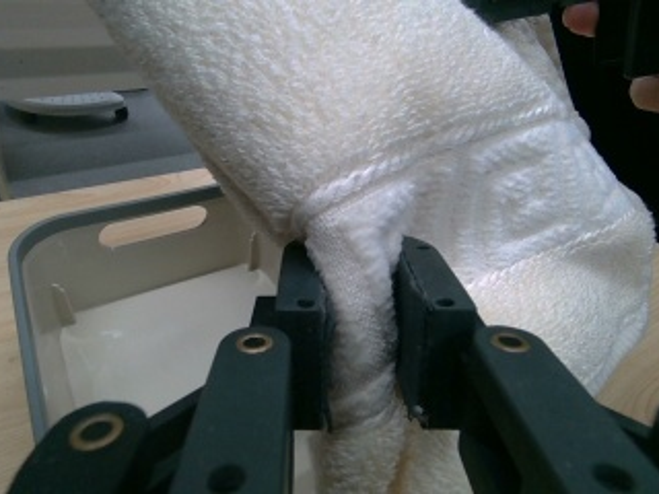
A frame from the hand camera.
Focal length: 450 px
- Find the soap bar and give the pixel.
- The camera can't see the soap bar from here.
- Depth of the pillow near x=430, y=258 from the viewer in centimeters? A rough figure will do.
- I'd need a view that shows the pillow, and this one doesn't.
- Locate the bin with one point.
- x=29, y=309
